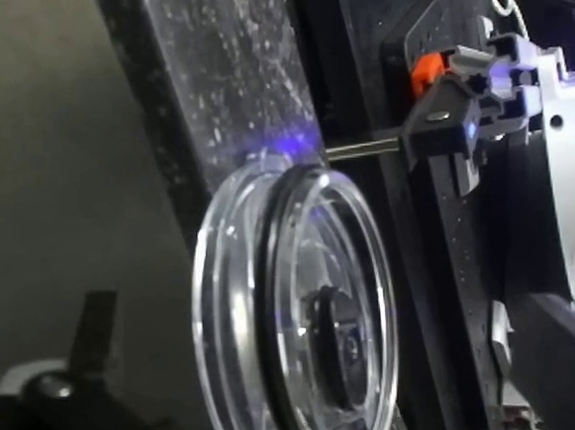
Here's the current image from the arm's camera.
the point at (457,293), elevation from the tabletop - 0.0 inches
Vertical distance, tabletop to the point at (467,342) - 0.0 inches
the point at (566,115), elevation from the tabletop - 2.2 inches
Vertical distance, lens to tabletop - 3.4 inches
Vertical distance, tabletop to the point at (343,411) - 0.8 inches
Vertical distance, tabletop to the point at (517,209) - 0.8 inches
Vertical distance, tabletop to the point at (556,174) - 1.9 inches
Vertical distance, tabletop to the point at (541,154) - 1.6 inches
